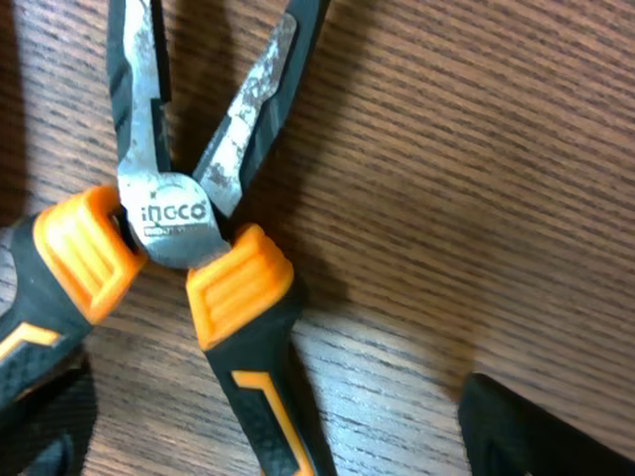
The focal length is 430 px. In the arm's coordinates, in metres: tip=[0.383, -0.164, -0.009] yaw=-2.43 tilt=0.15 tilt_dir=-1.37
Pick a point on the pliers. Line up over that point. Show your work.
Pliers: pixel (86, 243)
Spot straight below the gripper: (276, 393)
Gap right in the picture ≈ -0.031 m
Gap up in the picture ≈ 0.040 m
Picture right, in the arm's axes = (cos(yaw), sin(yaw)) = (cos(-2.43), sin(-2.43)) = (-0.757, -0.653)
Picture up, in the arm's axes = (-sin(yaw), cos(yaw)) = (0.653, -0.757)
Move = gap right * picture right + gap up * picture up = -0.031 * (-0.757, -0.653) + 0.040 * (0.653, -0.757) = (0.050, -0.010) m
Goal = tip + move = (0.383, -0.164) + (0.050, -0.010) = (0.433, -0.174) m
Length of the move = sqrt(0.050^2 + (-0.010)^2) = 0.051 m
Lined up before moving (within 0.02 m)? 0.051 >= 0.02, so no
